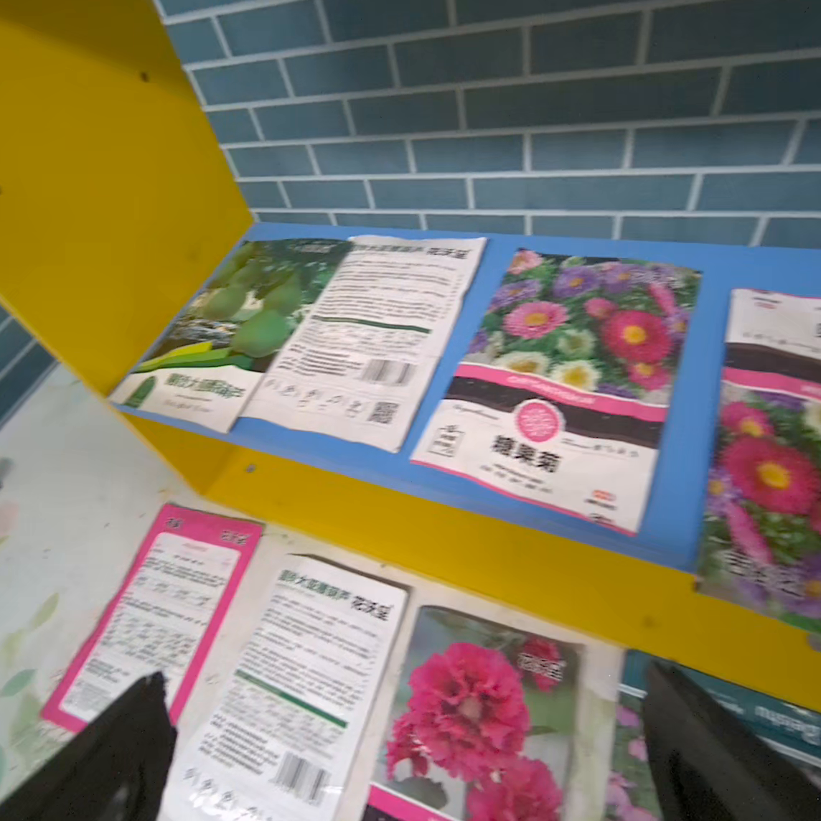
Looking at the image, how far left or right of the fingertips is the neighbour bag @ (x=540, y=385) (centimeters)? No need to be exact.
right: 8

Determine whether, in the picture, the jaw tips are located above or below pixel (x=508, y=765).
Above

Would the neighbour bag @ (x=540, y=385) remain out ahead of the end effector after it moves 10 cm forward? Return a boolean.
True

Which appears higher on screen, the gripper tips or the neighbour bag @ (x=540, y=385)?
The neighbour bag @ (x=540, y=385)

